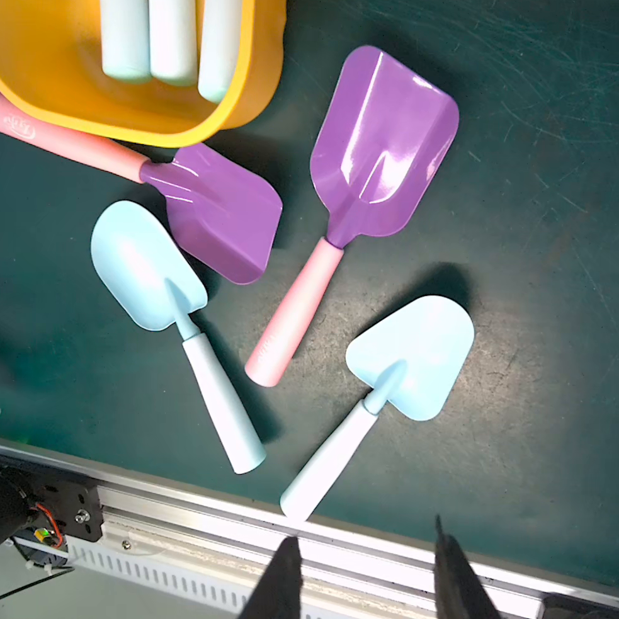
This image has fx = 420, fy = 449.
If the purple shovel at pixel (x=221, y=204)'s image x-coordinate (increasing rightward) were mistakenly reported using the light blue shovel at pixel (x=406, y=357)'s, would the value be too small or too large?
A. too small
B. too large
B.
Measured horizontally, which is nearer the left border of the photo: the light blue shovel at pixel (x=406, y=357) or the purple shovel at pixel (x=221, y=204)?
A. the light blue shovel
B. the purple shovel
B.
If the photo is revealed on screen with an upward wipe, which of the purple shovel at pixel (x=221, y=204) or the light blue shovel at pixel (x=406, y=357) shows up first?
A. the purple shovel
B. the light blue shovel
B.
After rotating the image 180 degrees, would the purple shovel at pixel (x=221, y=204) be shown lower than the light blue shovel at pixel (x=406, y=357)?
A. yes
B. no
A.
